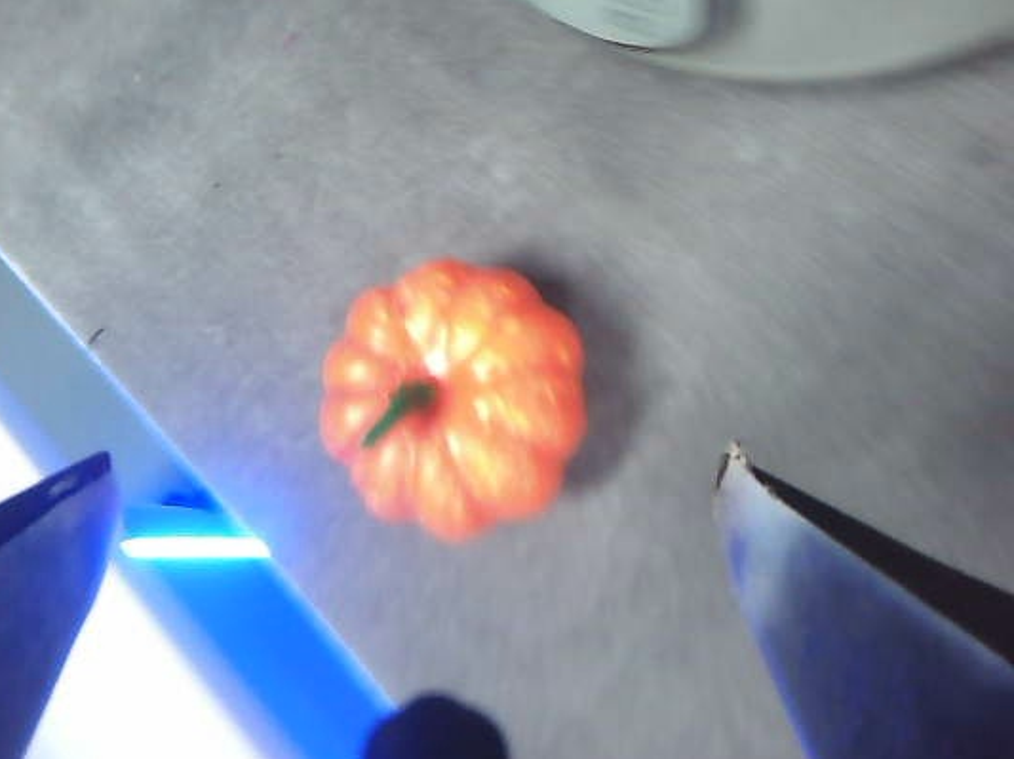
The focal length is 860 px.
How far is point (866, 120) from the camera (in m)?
0.276
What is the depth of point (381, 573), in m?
0.295
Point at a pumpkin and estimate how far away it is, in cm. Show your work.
Position in the image: (453, 396)
Opposite edges: (453, 259), (453, 541)
Apparent size = 541 - 259 = 282 px
Actual size ~ 8.5 cm
Distance from the camera = focal length * actual size / apparent size = 860 * 8.5 / 282 = 25.9 cm
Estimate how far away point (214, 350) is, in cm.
32.5
